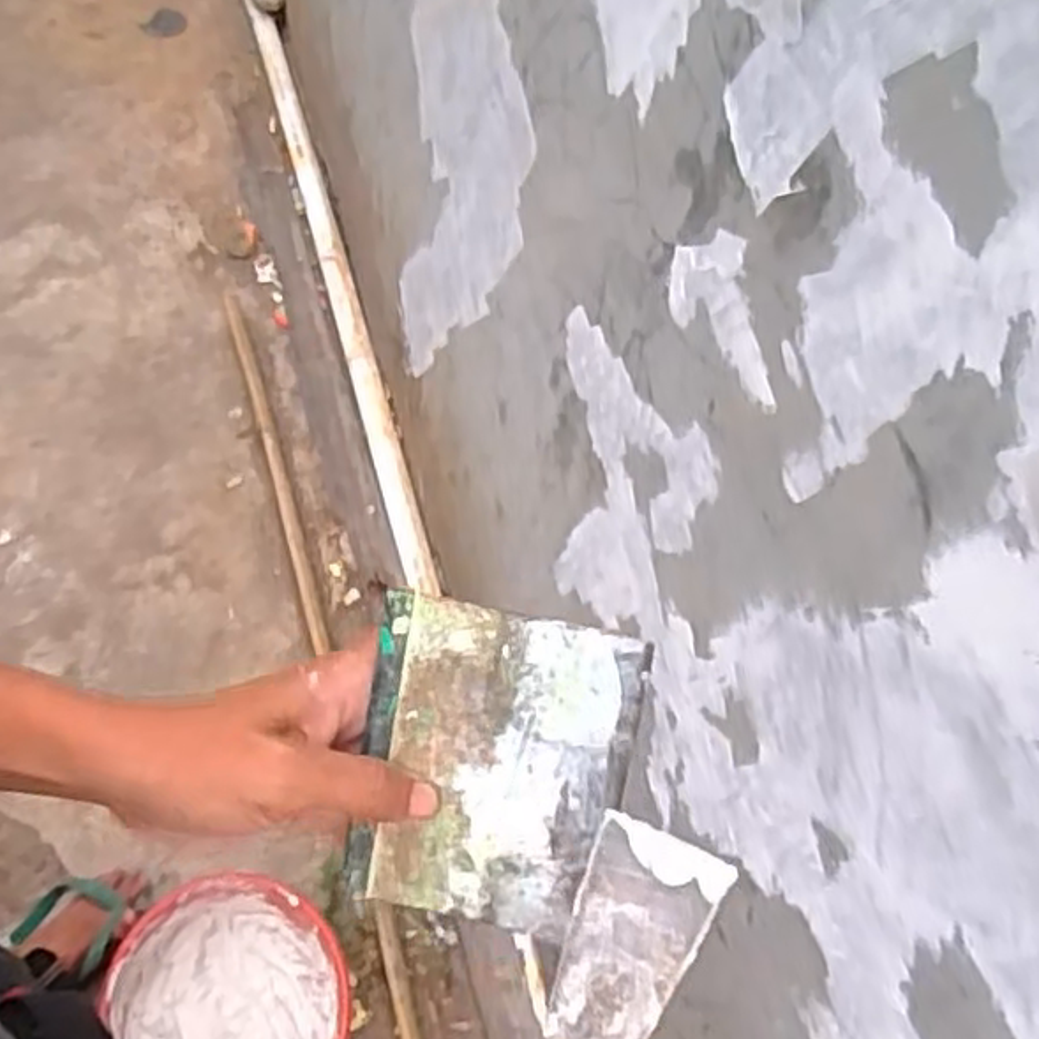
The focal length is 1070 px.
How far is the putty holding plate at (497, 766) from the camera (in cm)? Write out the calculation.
Edge pixels: (521, 616), (461, 917)
Real size ≈ 10.5 cm
Size in pixels = √((521 − 461)² + (917 − 616)²) = 307 px
Distance = focal length × real size ÷ size in pixels = 1070 × 10.5 ÷ 307 = 36.6 cm
